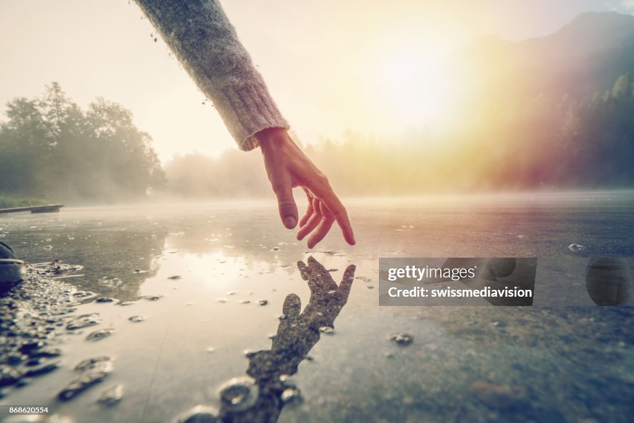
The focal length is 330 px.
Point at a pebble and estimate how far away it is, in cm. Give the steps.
Location: (86, 376)
Opposite edges: (59, 399), (109, 358)
Size in the image = √((109 − 59)² + (399 − 358)²) = 65 px
Physical size ≈ 6.0 cm
Distance from the camera = focal length × physical size / size in the image = 330 × 6.0 / 65 = 30.5 cm
